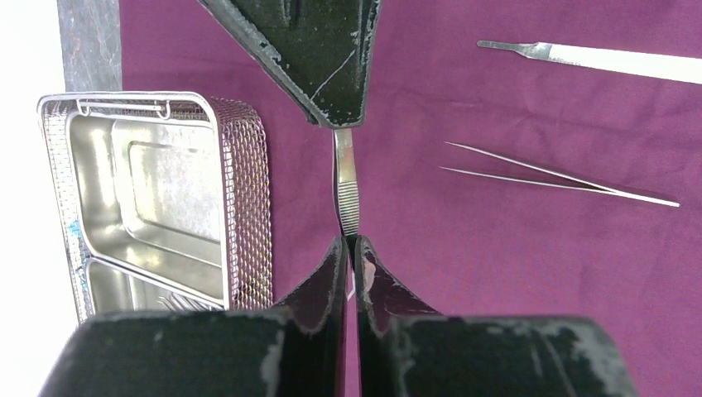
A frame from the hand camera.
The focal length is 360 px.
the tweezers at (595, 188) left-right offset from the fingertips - right by 14.1 cm
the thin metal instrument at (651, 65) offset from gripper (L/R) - right by 15.7 cm
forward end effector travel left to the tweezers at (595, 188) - 5.5 cm
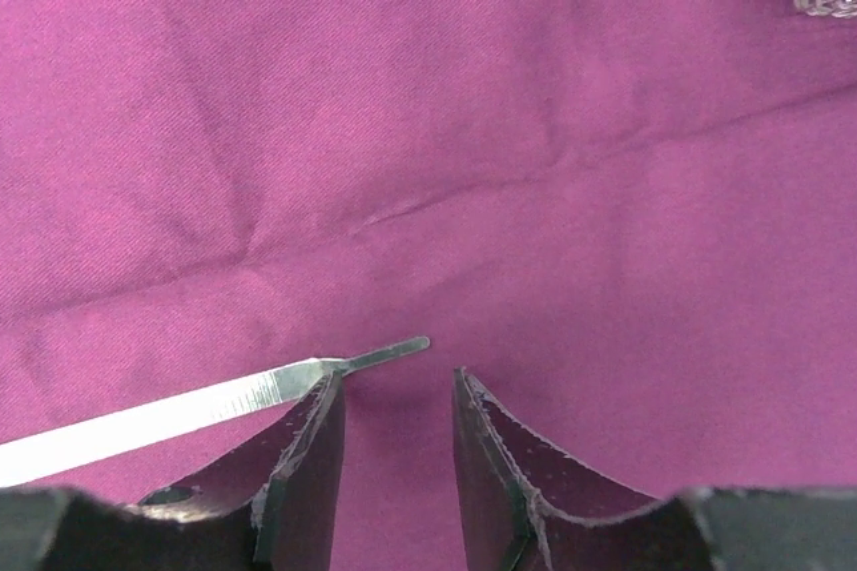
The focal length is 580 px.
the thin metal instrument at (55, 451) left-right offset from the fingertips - left by 8.7 cm
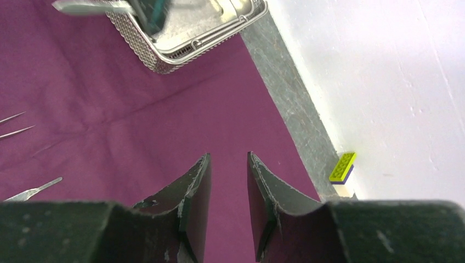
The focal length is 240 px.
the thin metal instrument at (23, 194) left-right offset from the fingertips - left by 21.7 cm
